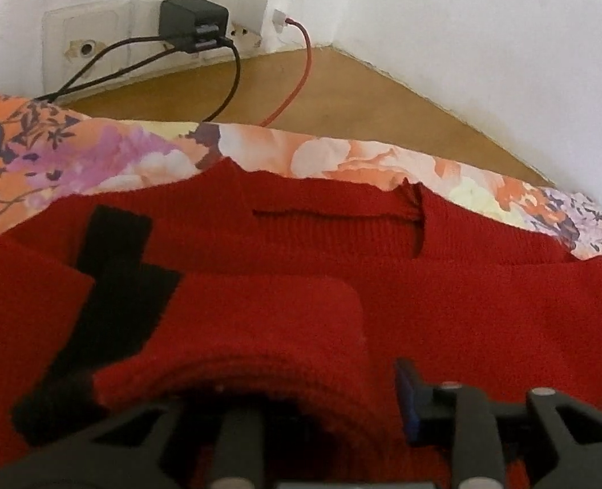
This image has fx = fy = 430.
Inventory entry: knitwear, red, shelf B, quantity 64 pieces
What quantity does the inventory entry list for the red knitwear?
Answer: The entry lists 64 pieces.
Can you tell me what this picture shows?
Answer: A red and black knitted garment is spread on a floral cloth in front of dark gripper fingers, with a wall socket and cables behind it.
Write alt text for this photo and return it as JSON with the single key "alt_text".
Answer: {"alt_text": "A red knitted garment with black patches lies on floral fabric, with dark gripper fingers in the foreground."}
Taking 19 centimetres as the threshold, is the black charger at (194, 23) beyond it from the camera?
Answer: yes
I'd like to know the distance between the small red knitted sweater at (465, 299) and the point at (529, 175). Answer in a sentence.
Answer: The straight-line distance between the small red knitted sweater at (465, 299) and the point at (529, 175) is 29.4 centimetres.
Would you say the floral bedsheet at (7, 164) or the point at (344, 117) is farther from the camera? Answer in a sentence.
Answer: Between the floral bedsheet at (7, 164) and the point at (344, 117), the more distant from the lens is the point at (344, 117).
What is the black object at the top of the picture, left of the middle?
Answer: It is a black plug or charger with dark cables, by the wall socket.
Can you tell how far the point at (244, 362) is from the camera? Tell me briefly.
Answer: The point at (244, 362) sits 9.5 centimetres from the camera.
